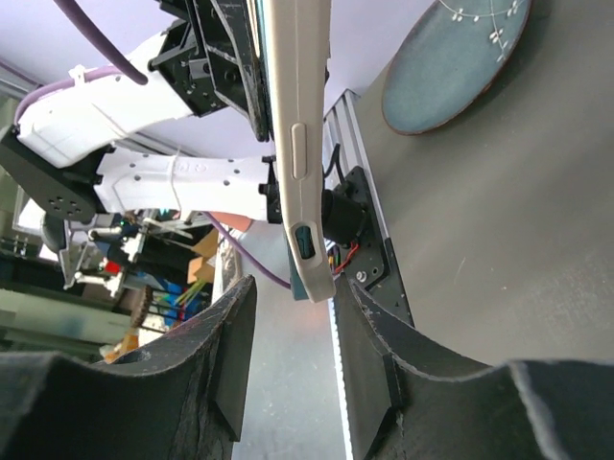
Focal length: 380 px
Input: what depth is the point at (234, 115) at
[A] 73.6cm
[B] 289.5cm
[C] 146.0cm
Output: A
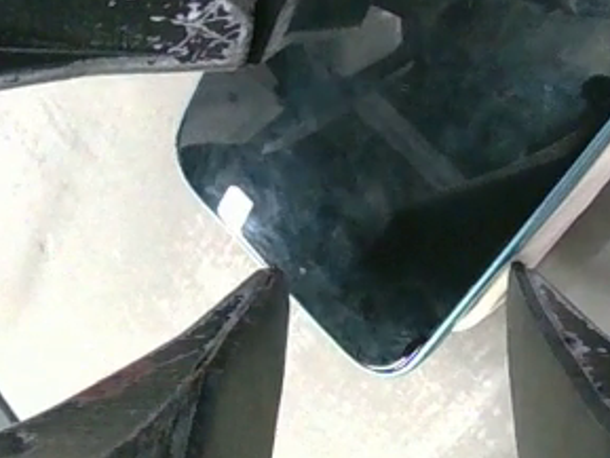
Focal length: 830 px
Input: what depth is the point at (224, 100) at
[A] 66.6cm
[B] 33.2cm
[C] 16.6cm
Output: C
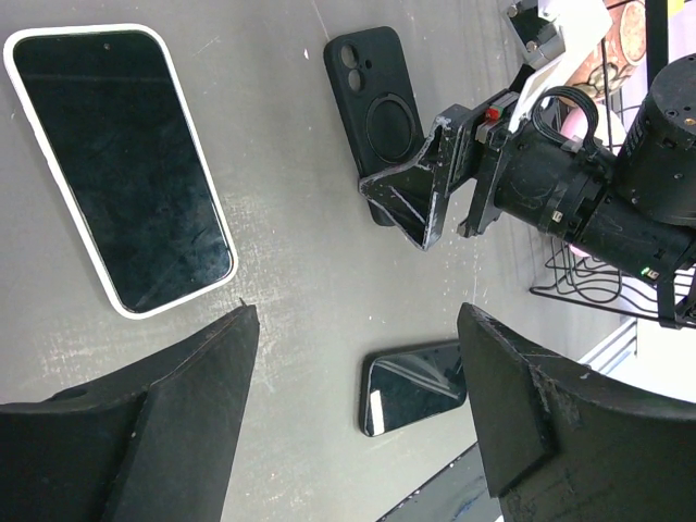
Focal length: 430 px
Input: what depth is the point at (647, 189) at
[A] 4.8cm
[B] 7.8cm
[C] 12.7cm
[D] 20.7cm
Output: D
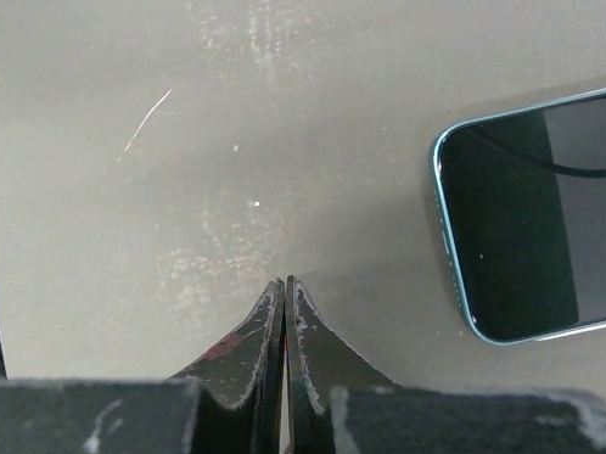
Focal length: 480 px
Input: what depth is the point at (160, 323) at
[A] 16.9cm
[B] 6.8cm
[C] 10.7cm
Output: A
